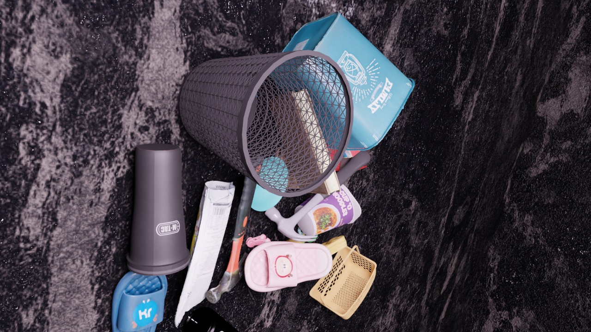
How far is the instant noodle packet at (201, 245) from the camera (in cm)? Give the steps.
Edges: (209, 181), (177, 326)
Real size across the line of sight ~ 29.7 cm
Size in the image = sqrt((209 - 177)**2 + (326 - 181)**2) = 148 px
Focal length ~ 420 px
Depth = focal length * real size / size in the image = 420 * 29.7 / 148 = 84.3 cm
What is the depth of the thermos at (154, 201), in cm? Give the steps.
Edges: (158, 144), (157, 275)
Real size across the line of sight ~ 22.5 cm
Size in the image = sqrt((158 - 157)**2 + (275 - 144)**2) = 131 px
Depth = focal length * real size / size in the image = 420 * 22.5 / 131 = 72.1 cm
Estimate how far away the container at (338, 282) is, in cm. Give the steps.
Edges: (357, 246), (318, 301)
Real size across the line of sight ~ 19.7 cm
Size in the image = sqrt((357 - 318)**2 + (301 - 246)**2) = 67 px
Depth = focal length * real size / size in the image = 420 * 19.7 / 67 = 123.5 cm
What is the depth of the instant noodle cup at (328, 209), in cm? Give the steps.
Edges: (303, 234), (352, 195)
Real size across the line of sight ~ 15.8 cm
Size in the image = sqrt((352 - 303)**2 + (234 - 195)**2) = 63 px
Depth = focal length * real size / size in the image = 420 * 15.8 / 63 = 105.3 cm
